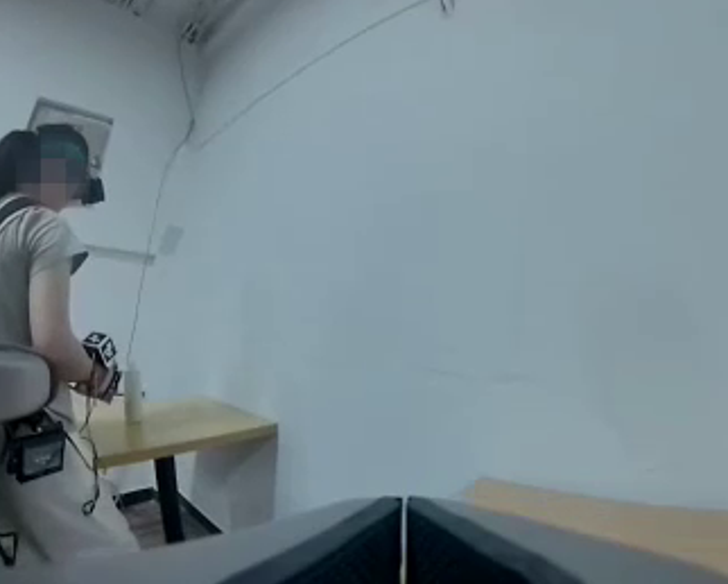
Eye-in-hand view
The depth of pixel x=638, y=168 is 488 mm.
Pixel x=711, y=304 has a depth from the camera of 390 mm.
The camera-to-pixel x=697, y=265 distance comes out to 412 mm.
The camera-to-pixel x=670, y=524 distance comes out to 321 mm.
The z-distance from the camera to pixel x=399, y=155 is 833 mm.
